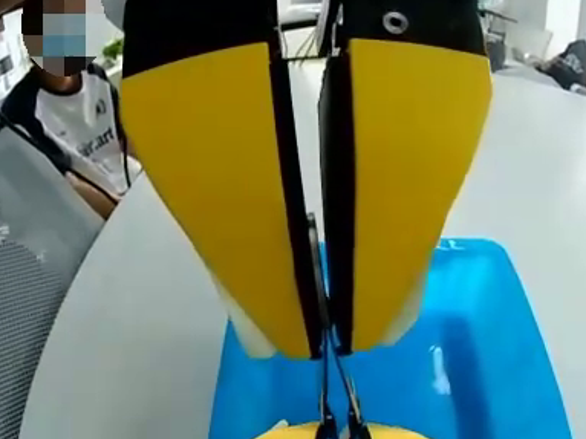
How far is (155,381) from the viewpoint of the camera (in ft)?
0.510

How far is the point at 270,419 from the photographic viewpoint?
0.127 meters

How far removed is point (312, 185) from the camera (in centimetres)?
27.6

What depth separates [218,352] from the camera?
0.543 ft

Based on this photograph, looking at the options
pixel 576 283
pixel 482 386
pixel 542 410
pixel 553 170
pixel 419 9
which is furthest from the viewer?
pixel 553 170

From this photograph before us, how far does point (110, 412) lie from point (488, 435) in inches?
7.91

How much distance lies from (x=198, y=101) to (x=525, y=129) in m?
0.463

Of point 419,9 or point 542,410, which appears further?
point 542,410

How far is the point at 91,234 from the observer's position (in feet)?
0.927

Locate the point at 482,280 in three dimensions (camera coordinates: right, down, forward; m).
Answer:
(0.090, 0.027, 0.133)

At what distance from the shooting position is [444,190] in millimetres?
41

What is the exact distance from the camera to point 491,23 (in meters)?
1.453

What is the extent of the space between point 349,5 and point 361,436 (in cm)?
10.8

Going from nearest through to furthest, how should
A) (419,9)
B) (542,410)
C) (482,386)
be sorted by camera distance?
(419,9)
(542,410)
(482,386)

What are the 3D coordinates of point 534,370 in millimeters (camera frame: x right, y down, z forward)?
(88, 53, 84)

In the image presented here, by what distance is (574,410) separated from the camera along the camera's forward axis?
0.314ft

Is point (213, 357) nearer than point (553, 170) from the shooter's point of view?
Yes

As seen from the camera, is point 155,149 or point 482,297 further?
point 482,297

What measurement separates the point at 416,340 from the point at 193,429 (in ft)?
0.410

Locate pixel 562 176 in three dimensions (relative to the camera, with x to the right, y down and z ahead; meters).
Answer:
(0.279, -0.062, 0.256)

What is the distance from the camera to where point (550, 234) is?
0.195 metres

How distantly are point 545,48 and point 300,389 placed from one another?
3592 millimetres

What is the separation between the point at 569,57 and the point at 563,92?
1506 millimetres
